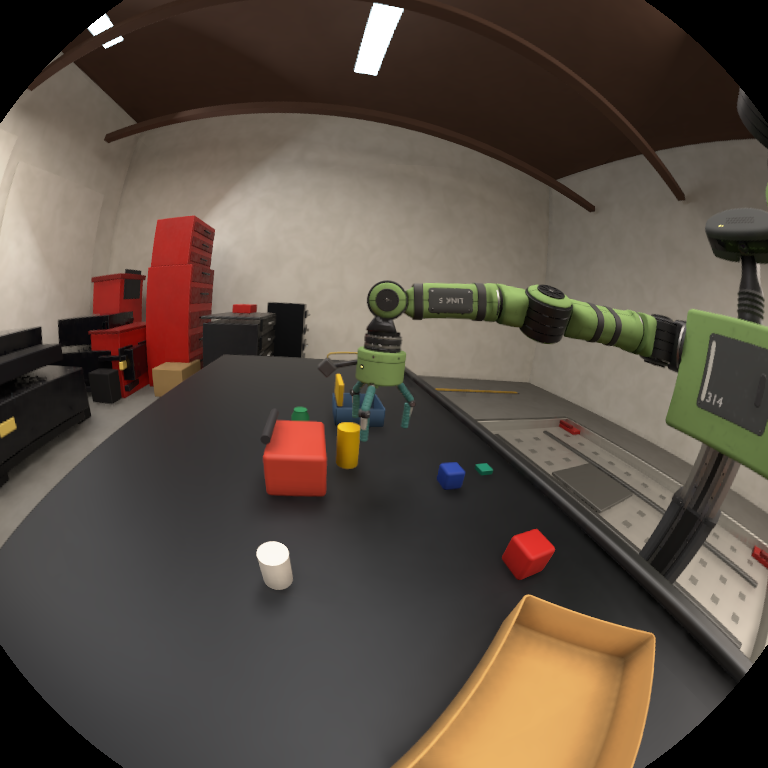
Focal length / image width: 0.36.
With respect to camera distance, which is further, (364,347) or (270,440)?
(364,347)

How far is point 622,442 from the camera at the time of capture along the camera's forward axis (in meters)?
2.835

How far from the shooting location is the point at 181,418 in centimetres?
59.6

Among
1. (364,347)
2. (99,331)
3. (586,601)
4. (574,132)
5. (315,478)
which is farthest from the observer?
(574,132)

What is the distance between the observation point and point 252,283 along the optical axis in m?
4.093

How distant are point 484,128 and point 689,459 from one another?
21.097 ft

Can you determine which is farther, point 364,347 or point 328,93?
point 328,93

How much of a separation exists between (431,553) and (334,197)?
16.606ft

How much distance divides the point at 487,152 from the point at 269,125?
3828 millimetres

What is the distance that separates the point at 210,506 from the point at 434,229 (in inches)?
207.52

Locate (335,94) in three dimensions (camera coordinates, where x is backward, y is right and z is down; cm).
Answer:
(-284.7, -82.0, -489.2)

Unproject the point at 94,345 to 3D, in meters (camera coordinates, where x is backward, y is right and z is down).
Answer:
(-2.081, -3.551, -0.472)

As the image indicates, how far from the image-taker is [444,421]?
0.819 meters

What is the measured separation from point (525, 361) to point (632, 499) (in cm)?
473.4

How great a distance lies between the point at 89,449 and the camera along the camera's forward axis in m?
1.347

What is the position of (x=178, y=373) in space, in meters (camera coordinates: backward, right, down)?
(-2.636, -2.384, -0.122)

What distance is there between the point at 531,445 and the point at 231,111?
5417 mm

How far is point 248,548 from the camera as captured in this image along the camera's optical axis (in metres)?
0.292

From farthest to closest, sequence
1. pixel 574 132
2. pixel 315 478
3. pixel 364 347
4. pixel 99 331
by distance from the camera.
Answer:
pixel 574 132
pixel 99 331
pixel 364 347
pixel 315 478

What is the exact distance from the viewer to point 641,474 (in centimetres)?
177.5

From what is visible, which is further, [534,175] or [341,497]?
[534,175]

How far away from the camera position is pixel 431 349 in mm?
5160

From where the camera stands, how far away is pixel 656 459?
7.585 feet
